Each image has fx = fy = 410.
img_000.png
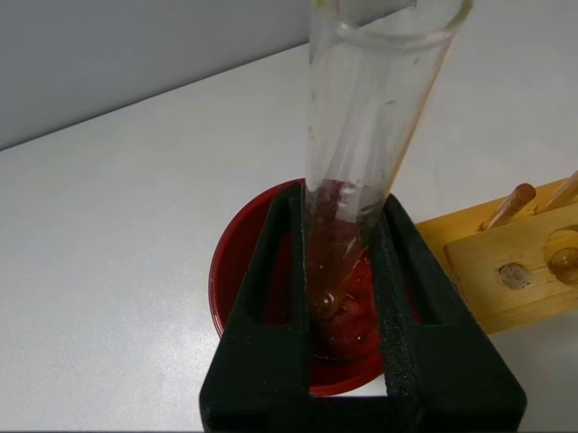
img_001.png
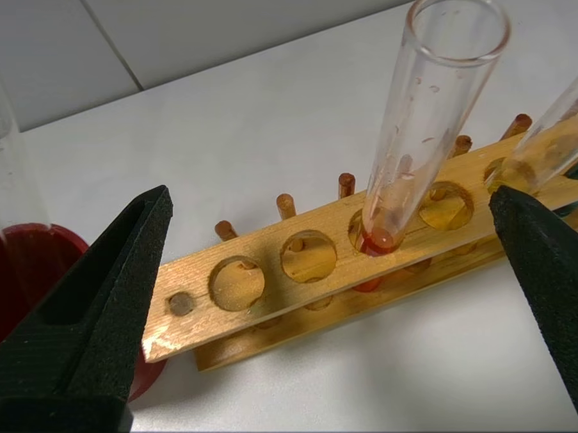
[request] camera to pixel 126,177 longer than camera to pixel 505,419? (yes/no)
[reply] Yes
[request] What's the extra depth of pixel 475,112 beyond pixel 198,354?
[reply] 56 mm
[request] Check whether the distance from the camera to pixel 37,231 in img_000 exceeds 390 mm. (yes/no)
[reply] No
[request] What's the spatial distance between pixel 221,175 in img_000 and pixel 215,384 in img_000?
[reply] 225 mm
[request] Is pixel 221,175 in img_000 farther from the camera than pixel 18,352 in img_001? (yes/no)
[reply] Yes
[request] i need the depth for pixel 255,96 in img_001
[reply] 316 mm
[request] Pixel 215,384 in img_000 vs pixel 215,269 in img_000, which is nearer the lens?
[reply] Pixel 215,384 in img_000
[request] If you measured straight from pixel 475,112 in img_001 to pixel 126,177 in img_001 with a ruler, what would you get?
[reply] 254 mm
